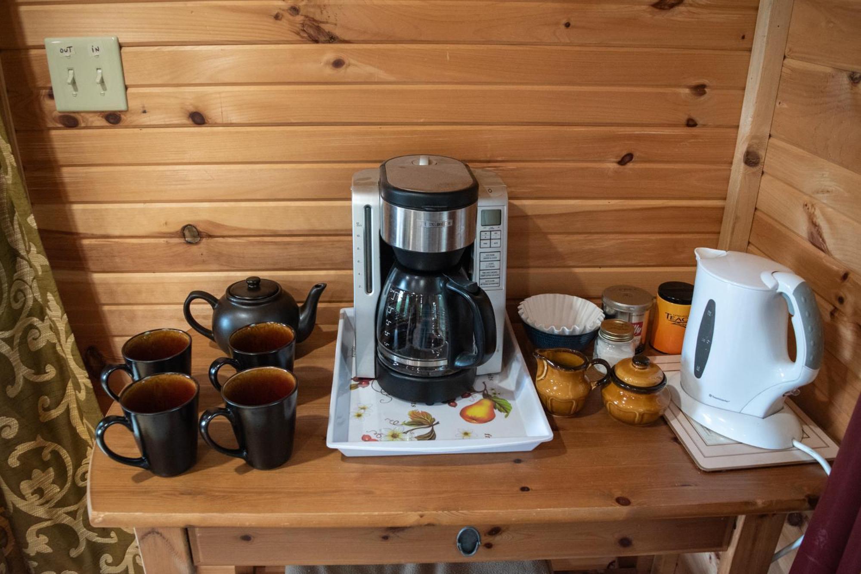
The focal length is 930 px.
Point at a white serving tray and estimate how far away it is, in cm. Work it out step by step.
Location: (435, 421)
Edges: (329, 406), (546, 416)
Size in pixels = √((546 - 329)² + (416 - 406)²) = 217 px
Actual size ≈ 29.9 cm
Distance = focal length · actual size / size in pixels = 930 · 29.9 / 217 = 128.1 cm
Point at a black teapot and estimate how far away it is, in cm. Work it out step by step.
Location: (255, 309)
Edges: (184, 313), (315, 304)
Size in pixels = √((315 - 184)² + (313 - 304)²) = 131 px
Actual size ≈ 19.7 cm
Distance = focal length · actual size / size in pixels = 930 · 19.7 / 131 = 139.9 cm
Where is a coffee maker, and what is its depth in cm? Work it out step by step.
Location: (428, 276)
Edges: (428, 401), (429, 155)
Size in pixels = √((429 - 428)² + (401 - 155)²) = 246 px
Actual size ≈ 34.1 cm
Distance = focal length · actual size / size in pixels = 930 · 34.1 / 246 = 128.9 cm
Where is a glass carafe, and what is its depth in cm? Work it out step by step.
Location: (433, 323)
Edges: (377, 313), (495, 334)
Size in pixels = √((495 - 377)² + (334 - 313)²) = 120 px
Actual size ≈ 16.6 cm
Distance = focal length · actual size / size in pixels = 930 · 16.6 / 120 = 128.7 cm
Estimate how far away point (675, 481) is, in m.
1.180
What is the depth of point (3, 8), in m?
1.347
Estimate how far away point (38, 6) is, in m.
1.347
